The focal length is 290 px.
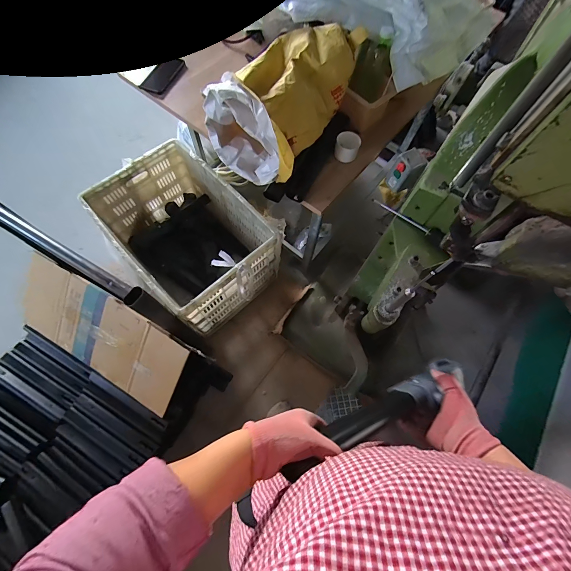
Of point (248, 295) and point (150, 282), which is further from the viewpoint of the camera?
point (248, 295)

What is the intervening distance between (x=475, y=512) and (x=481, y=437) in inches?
9.85

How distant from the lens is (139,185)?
1.321 m

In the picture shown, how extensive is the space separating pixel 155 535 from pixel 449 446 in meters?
0.377

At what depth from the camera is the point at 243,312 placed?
4.789 feet

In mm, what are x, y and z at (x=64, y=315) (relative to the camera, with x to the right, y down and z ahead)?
(-716, 98, 947)

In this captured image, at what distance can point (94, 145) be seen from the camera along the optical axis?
1667 mm

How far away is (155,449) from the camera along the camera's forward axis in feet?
3.052

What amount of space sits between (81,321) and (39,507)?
580 mm

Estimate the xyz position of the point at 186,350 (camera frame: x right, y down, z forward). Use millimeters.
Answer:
(-282, 187, 837)

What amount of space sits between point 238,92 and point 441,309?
1.272 metres

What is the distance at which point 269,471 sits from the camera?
0.320 meters

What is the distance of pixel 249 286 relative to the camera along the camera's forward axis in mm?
1285

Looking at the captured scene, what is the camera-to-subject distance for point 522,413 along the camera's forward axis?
84.1 cm

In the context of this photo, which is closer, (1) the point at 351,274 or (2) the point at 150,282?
(2) the point at 150,282

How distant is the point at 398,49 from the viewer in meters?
0.693

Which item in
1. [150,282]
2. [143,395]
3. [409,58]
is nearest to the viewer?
[409,58]

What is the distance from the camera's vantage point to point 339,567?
0.496ft

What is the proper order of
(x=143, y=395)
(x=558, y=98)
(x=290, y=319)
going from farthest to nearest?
(x=290, y=319) > (x=143, y=395) > (x=558, y=98)

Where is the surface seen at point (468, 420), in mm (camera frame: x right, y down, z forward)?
(256, 189, 409)

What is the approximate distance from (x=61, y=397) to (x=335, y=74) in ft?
4.279

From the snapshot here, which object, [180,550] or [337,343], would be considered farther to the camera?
[337,343]

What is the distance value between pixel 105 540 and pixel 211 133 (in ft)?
2.454
